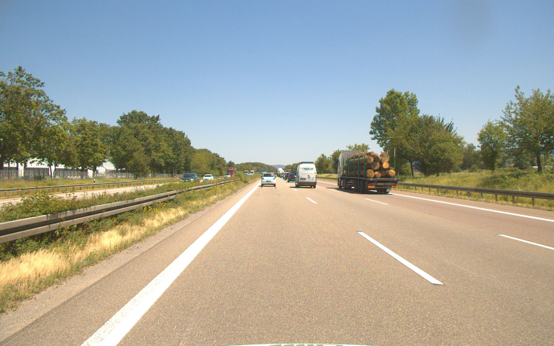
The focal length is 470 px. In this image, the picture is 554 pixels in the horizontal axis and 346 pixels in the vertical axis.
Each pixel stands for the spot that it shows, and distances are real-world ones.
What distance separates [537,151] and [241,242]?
32.4 metres

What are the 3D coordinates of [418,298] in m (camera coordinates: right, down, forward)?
(1.75, 1.48, 5.78)

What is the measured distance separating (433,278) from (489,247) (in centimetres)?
389

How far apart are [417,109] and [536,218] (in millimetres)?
57099

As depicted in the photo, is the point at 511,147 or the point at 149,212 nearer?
the point at 149,212

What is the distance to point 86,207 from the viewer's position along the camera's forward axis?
33.1 ft

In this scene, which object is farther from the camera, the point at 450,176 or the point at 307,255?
the point at 450,176

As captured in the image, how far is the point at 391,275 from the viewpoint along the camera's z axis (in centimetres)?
712

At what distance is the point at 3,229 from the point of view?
696 cm

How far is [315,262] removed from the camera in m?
7.96

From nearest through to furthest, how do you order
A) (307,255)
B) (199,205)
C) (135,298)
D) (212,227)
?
(135,298) < (307,255) < (212,227) < (199,205)

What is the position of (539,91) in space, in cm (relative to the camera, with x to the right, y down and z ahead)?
(2170, -646, 3846)

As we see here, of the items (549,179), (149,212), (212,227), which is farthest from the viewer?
(549,179)

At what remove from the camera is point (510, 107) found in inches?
1398

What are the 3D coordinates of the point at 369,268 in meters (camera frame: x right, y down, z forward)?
(1.51, 1.49, 7.64)

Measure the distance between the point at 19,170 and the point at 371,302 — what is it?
83929 mm

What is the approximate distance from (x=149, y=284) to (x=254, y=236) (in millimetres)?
5098

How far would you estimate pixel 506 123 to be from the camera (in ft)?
120

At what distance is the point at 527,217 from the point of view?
683 inches

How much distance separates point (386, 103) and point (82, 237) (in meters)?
66.2

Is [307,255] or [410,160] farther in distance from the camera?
[410,160]

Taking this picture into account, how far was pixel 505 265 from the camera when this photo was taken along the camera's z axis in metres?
8.08

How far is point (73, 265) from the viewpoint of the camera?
747cm
